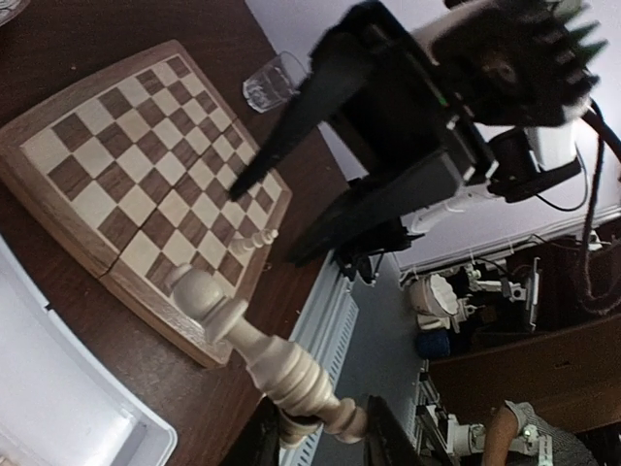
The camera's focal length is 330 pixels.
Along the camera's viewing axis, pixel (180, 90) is 33.6 cm out.
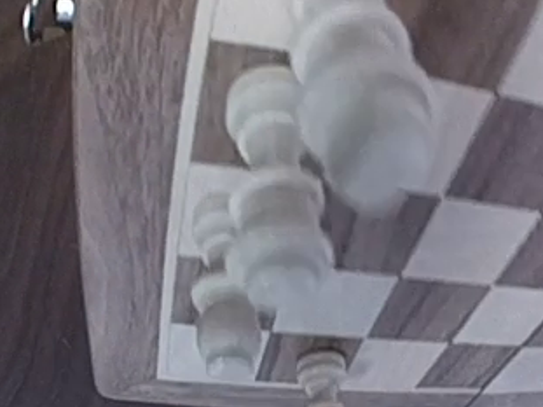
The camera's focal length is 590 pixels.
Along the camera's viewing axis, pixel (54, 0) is 10.9 cm out.
